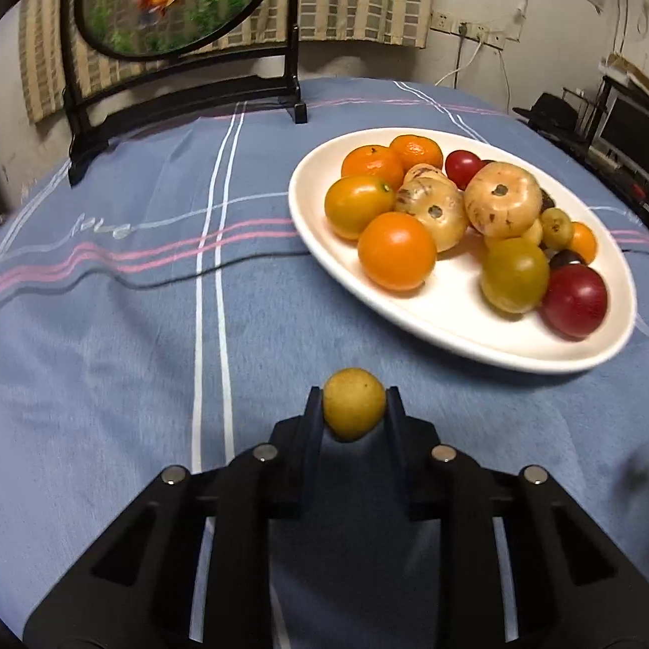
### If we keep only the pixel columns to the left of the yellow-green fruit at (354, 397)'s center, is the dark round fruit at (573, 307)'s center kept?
no

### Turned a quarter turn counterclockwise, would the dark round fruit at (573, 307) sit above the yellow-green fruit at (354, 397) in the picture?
yes

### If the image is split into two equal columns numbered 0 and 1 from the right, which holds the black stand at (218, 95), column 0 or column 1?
column 1

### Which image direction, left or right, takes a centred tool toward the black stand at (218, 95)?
left

